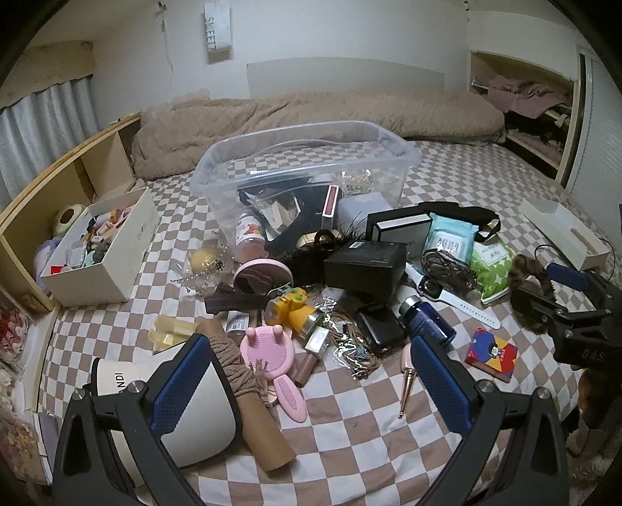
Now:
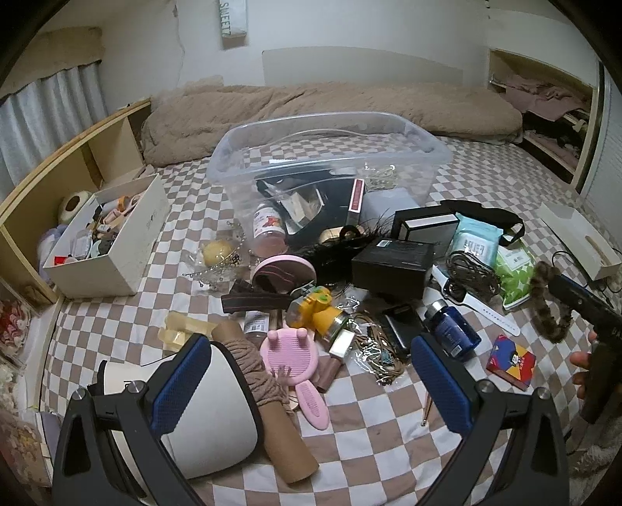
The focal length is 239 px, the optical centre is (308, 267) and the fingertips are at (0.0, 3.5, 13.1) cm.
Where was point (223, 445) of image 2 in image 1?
[203, 435]
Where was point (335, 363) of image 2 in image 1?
[311, 359]
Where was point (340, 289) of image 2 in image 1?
[317, 290]
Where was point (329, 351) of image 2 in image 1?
[305, 347]
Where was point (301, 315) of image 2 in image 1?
[278, 313]
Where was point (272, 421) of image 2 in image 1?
[250, 412]
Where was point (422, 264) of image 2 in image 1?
[390, 261]
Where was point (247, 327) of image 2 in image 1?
[228, 326]
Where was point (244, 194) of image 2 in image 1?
[228, 204]
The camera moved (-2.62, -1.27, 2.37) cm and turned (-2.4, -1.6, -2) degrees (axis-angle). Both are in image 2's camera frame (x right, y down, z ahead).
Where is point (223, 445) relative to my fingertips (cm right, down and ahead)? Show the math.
In image 1: (203, 435)
Lens distortion: too large to triangulate
Depth by eye: about 17.0 cm
Right of the camera: about -8.1 cm
Down from the camera: about 16.9 cm
From the fingertips = (right, down, depth) - fingertips = (-8.1, 16.9, 17.0) - (0.0, 3.5, 13.1) = (-8.1, 13.4, 3.9) cm
Between the fingers? no
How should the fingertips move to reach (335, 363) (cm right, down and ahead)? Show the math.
In image 1: (311, 359)
Lens distortion: too large to triangulate
Depth by eye: about 29.2 cm
Right of the camera: about 3.4 cm
Down from the camera: about 12.5 cm
From the fingertips = (right, down, depth) - fingertips = (3.4, 12.5, 29.2) - (0.0, 3.5, 13.1) = (3.4, 9.0, 16.1) cm
Between the fingers? no
